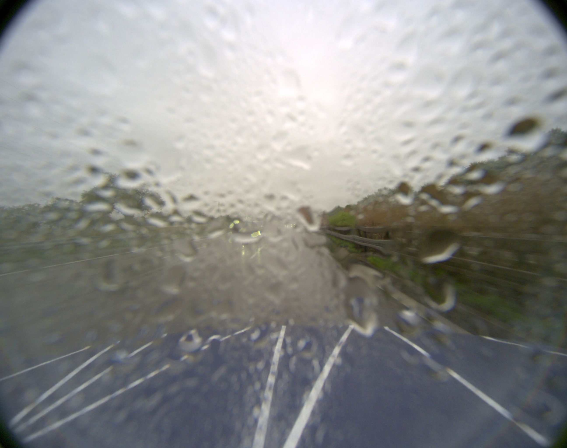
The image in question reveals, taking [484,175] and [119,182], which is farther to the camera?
[119,182]

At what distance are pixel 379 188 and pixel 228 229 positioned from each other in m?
52.6

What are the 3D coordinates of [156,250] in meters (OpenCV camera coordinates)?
(-9.38, 1.76, 14.58)

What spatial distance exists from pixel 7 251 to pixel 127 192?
41763mm

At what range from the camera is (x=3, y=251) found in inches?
393

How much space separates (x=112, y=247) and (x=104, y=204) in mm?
43272

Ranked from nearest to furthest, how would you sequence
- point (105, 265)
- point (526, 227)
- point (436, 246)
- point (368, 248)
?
point (526, 227)
point (436, 246)
point (368, 248)
point (105, 265)

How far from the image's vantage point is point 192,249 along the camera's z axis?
14084 millimetres

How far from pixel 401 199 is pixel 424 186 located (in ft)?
25.0

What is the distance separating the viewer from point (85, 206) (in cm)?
2904

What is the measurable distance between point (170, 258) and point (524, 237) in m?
12.2

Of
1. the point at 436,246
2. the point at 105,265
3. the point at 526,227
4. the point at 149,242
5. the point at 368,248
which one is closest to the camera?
the point at 526,227

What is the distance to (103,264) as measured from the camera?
920cm

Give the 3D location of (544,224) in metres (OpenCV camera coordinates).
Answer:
(4.53, -0.03, 3.47)

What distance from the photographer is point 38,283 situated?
6197 mm

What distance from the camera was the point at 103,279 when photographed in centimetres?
635

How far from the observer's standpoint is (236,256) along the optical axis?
10.2 metres

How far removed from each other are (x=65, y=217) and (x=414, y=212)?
40651 millimetres

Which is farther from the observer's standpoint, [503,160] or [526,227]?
[503,160]

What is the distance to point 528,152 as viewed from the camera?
2493 cm

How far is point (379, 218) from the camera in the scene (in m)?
9.68

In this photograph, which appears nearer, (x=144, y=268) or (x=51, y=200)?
(x=144, y=268)

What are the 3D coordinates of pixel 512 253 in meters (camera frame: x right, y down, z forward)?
(3.32, 0.40, 2.89)
